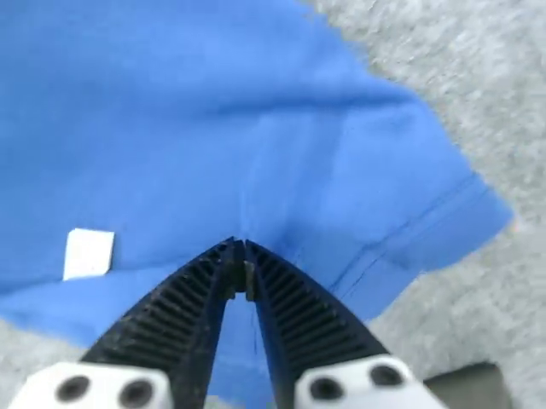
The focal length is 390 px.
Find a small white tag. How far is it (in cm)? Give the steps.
Location: (90, 252)
Opposite edges: (86, 277), (91, 229)
Span in pixels = √((91 - 86)² + (277 - 229)²) = 48 px
True span ≈ 2.0 cm
Distance = focal length · true span / span in pixels = 390 · 2.0 / 48 = 16.2 cm
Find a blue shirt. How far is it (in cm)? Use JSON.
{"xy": [214, 128], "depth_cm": 13.5}
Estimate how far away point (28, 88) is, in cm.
13.2
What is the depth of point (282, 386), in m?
0.09
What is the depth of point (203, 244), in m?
0.15
